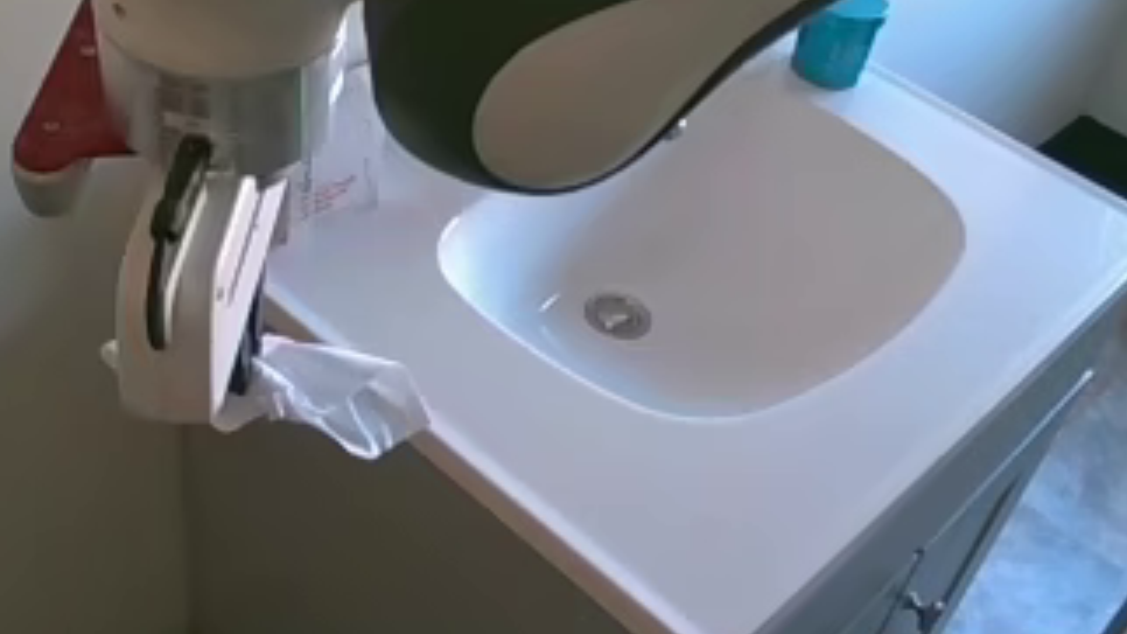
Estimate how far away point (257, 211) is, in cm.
54.7
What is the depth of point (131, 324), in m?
0.495
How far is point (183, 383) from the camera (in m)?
0.513
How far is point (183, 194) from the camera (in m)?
0.479
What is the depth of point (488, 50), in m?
0.384
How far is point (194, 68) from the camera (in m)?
0.469
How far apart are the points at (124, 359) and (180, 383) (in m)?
0.022
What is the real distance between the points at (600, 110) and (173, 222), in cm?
15.8
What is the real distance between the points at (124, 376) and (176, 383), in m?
0.020
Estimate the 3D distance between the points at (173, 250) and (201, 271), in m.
0.013
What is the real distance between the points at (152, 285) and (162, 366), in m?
0.048
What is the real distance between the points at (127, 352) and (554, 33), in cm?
21.4
